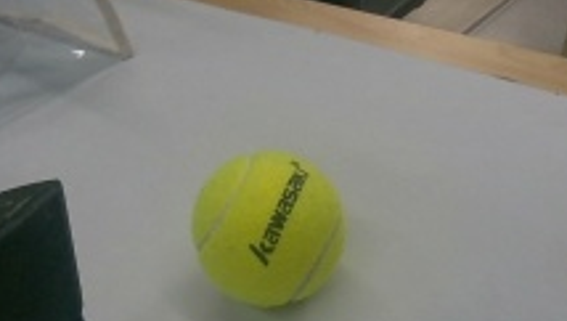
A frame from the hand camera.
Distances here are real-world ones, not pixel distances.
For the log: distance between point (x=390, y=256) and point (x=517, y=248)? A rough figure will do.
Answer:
6 cm
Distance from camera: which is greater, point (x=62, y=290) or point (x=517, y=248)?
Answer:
Point (x=517, y=248)
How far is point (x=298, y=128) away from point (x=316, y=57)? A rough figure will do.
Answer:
10 cm
